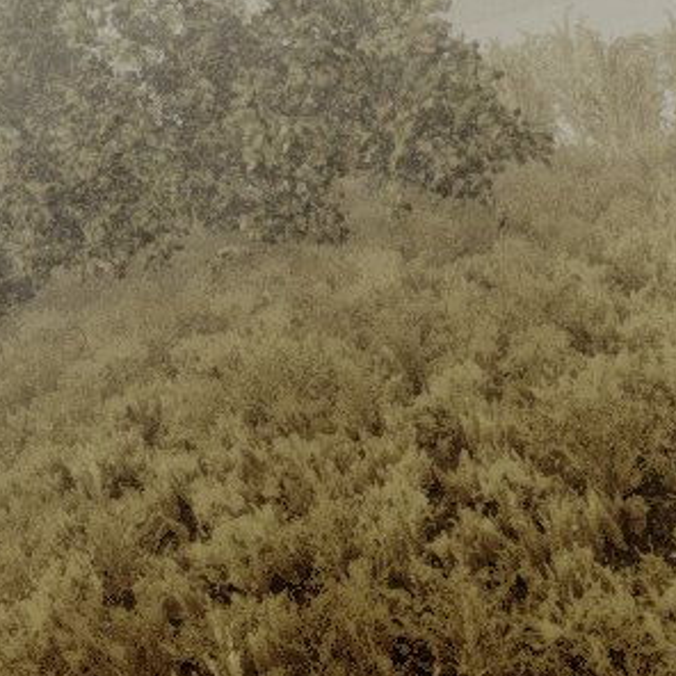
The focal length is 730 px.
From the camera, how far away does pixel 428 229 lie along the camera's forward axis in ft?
26.6

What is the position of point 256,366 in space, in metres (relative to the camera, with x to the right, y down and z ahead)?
(-0.74, 0.22, 6.36)

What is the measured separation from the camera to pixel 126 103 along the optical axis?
8.98m

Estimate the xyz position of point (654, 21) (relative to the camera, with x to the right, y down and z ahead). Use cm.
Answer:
(906, -934, 2197)

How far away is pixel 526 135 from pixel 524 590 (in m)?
5.59

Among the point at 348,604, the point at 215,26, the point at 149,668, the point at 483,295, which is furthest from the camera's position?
the point at 215,26

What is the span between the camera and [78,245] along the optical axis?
951cm

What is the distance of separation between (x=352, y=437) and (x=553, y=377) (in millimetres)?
1524

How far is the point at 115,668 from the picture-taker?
151 inches

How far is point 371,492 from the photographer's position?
4426 millimetres

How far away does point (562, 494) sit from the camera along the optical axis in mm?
4175

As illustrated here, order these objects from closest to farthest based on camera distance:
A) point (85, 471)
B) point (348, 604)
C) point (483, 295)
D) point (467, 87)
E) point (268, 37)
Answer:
point (348, 604)
point (85, 471)
point (483, 295)
point (467, 87)
point (268, 37)

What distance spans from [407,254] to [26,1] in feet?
20.0

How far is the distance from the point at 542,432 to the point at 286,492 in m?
1.67

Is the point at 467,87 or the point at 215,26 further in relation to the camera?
the point at 215,26

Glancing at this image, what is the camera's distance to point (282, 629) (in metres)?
3.80

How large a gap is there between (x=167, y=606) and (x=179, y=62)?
6357 millimetres

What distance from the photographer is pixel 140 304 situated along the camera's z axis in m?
8.52

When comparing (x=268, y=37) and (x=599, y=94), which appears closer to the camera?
(x=268, y=37)

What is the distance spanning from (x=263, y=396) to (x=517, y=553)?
2549 mm

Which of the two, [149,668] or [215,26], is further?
[215,26]

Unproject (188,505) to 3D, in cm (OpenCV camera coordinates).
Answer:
(-117, 125, 559)

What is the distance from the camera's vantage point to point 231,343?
695 centimetres
